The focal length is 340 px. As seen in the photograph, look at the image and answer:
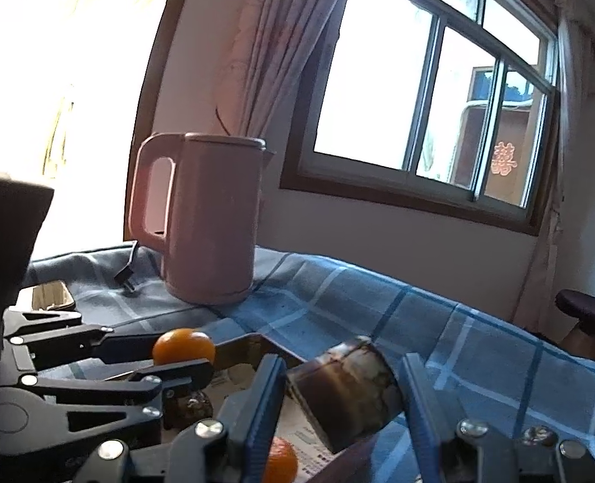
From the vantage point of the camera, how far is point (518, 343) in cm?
35.1

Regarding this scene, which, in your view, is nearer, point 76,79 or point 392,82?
point 76,79

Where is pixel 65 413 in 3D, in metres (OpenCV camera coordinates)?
(-0.090, 0.060, 0.094)

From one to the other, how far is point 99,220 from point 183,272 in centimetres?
86.3

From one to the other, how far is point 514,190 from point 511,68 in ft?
2.756

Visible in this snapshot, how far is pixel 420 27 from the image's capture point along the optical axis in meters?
1.350

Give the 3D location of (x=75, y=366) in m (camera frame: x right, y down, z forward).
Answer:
(-0.218, 0.111, 0.262)

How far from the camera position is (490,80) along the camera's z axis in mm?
1597

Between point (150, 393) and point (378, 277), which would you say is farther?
point (378, 277)

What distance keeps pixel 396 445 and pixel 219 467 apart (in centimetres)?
23.7

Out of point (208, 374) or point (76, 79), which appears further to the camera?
point (76, 79)

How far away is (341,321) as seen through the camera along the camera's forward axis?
43.6 centimetres

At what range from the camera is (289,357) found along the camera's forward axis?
29.2 centimetres

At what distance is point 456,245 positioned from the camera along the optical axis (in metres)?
1.688

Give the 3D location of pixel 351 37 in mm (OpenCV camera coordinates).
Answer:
(199, -872, 1250)

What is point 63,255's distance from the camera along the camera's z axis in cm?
43.4

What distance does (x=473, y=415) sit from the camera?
0.910ft

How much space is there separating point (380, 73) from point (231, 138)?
1.209 m

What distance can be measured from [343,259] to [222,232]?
103.9 cm

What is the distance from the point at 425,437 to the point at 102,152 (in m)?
1.261

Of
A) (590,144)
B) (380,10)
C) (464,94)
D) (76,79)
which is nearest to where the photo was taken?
(76,79)

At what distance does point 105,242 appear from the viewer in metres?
1.121

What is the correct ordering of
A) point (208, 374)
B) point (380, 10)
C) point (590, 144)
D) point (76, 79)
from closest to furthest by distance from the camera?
point (208, 374) → point (76, 79) → point (380, 10) → point (590, 144)
